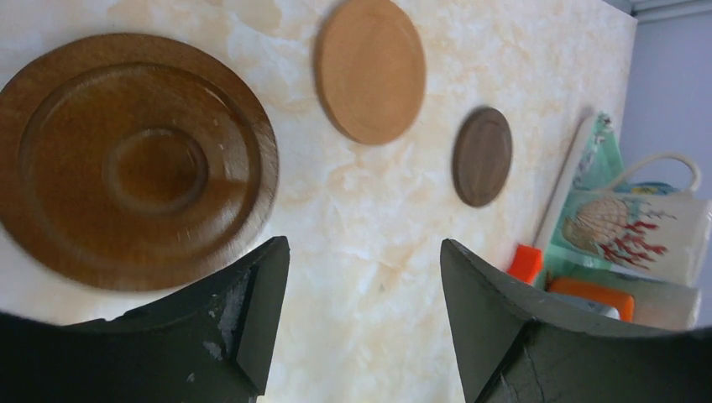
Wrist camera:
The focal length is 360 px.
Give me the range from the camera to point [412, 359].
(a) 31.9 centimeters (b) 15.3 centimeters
(a) 31.9 centimeters
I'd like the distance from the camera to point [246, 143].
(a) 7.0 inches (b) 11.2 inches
(a) 7.0 inches
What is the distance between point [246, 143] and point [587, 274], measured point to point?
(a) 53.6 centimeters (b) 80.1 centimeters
(a) 53.6 centimeters
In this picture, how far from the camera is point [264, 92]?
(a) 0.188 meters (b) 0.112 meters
(a) 0.188 meters
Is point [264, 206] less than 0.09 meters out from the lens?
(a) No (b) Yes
(a) No
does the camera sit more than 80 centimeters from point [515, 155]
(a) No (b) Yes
(a) No
